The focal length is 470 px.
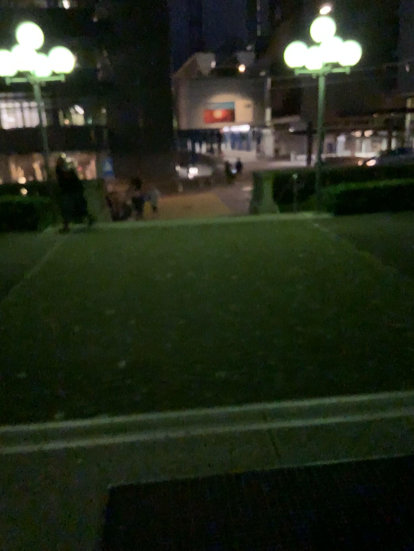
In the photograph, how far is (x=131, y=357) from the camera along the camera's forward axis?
4.25 m

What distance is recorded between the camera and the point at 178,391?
363 centimetres

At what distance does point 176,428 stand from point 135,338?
2.23m

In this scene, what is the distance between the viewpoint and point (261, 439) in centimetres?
238

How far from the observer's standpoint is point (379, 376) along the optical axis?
3.66 m

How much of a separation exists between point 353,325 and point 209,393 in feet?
6.23

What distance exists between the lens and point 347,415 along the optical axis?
8.44 feet

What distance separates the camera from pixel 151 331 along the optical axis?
478 centimetres

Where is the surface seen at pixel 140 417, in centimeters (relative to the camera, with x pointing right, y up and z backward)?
(-38, -85, -266)

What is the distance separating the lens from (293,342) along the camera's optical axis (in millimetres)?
4406

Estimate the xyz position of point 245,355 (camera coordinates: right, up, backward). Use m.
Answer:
(0.36, -0.77, -4.20)

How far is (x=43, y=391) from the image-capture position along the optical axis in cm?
367

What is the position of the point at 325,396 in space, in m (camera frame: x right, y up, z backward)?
(0.87, -0.92, -3.41)

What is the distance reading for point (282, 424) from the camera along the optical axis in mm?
2514
